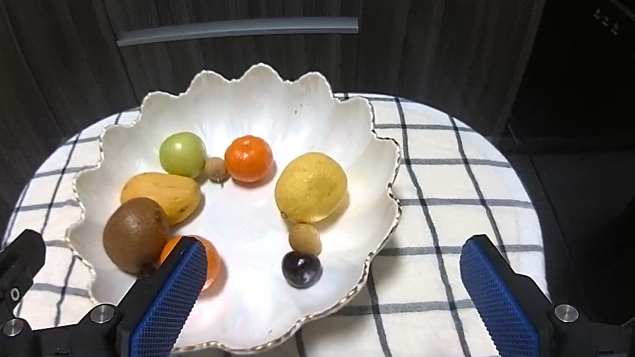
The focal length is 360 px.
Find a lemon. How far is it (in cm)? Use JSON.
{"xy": [310, 192], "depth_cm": 27.3}
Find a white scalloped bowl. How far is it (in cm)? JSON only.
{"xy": [255, 312], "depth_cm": 24.4}
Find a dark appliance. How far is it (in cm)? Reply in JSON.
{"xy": [601, 161], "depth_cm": 48.7}
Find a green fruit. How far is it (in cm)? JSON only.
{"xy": [181, 156], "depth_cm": 31.4}
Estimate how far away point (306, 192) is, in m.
0.27
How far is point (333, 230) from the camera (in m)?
0.30
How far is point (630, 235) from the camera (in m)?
0.40
